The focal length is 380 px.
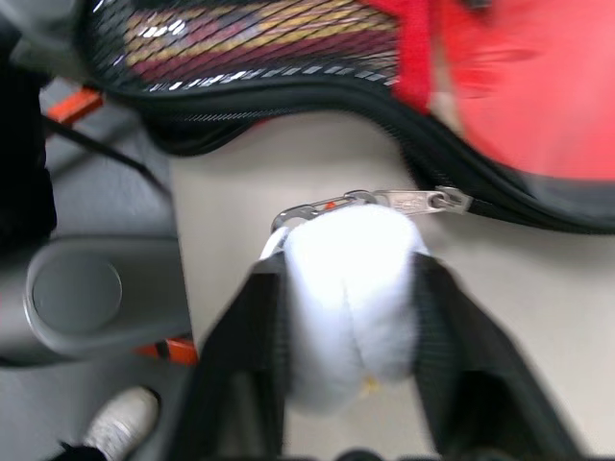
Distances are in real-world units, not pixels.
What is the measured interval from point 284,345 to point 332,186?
75 millimetres

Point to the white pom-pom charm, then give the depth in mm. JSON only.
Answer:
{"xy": [350, 298], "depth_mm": 78}

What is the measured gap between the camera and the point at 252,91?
0.13 meters

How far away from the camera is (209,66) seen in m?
0.13

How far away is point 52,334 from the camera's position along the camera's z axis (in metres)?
0.24

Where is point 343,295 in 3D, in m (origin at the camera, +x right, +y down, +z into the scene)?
(0.008, 0.013, 0.078)

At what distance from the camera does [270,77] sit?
12.8cm

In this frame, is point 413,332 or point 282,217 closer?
point 413,332

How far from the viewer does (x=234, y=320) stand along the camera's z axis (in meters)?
0.07

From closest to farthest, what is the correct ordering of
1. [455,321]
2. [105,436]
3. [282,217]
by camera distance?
1. [455,321]
2. [282,217]
3. [105,436]

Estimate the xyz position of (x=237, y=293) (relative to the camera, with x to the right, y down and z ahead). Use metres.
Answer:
(-0.012, 0.012, 0.074)

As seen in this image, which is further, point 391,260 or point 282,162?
point 282,162

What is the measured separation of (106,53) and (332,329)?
0.14 meters

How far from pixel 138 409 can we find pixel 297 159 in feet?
2.33

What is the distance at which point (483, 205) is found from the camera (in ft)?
0.40

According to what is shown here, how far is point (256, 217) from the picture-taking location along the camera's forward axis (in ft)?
0.47

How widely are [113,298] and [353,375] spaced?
0.24 metres

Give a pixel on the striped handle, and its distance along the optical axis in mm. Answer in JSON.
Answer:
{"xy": [260, 28], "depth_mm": 129}

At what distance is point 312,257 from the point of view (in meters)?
0.08
